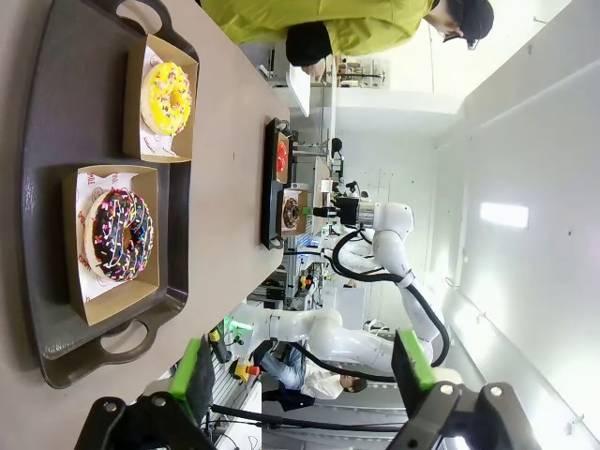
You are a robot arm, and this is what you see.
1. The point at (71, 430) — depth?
0.8 feet.
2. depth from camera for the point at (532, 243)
7.8 feet.
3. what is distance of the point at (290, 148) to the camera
3.5 feet.
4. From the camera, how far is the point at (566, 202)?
6.4 feet.
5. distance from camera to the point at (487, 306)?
10.2 feet.
